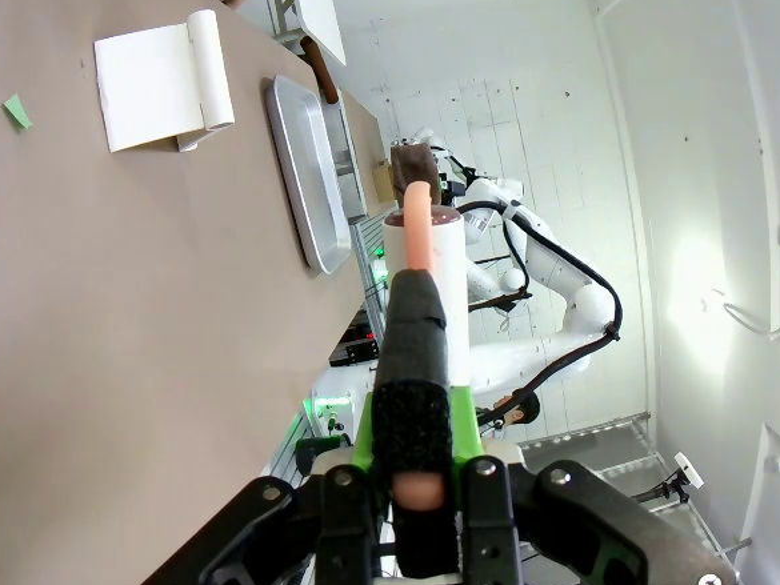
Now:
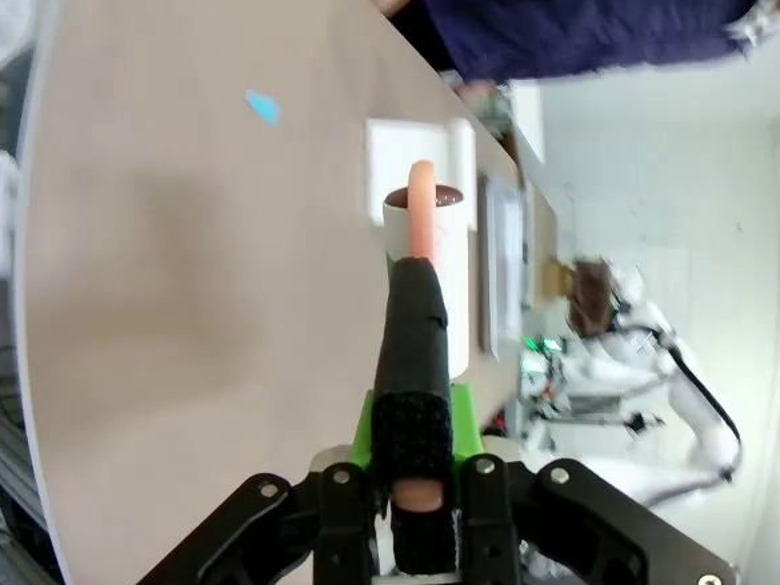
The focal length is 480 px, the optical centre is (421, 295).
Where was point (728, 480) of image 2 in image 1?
[613, 336]
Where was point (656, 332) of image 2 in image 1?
[497, 206]
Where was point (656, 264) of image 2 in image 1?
[489, 146]
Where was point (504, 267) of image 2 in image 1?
[318, 177]
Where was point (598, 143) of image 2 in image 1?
[407, 39]
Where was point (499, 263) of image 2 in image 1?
[310, 174]
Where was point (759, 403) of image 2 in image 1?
[624, 257]
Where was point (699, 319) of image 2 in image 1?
[544, 189]
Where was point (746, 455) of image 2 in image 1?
[623, 307]
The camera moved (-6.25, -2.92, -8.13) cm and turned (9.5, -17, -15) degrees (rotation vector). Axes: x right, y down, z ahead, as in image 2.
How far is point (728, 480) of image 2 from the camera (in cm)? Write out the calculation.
Same point in image 1: (613, 336)
Lens distortion: too large to triangulate
Depth by eye ≈ 89.8 cm
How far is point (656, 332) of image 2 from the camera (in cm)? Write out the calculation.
Same point in image 1: (497, 206)
Lens distortion: too large to triangulate
Depth by eye ≈ 120.8 cm
